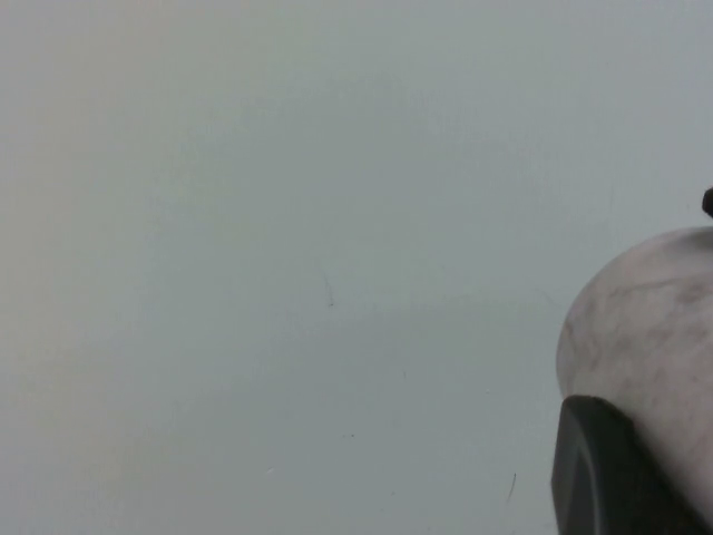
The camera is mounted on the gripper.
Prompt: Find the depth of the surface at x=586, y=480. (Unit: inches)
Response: The surface at x=586, y=480 has a depth from the camera of 3.9 in.

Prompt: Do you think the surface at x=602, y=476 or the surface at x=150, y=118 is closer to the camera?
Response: Looking at the surface at x=602, y=476 and the surface at x=150, y=118, what sits nearer the lens is the surface at x=602, y=476.

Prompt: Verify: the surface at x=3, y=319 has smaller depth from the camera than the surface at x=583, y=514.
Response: Nope.

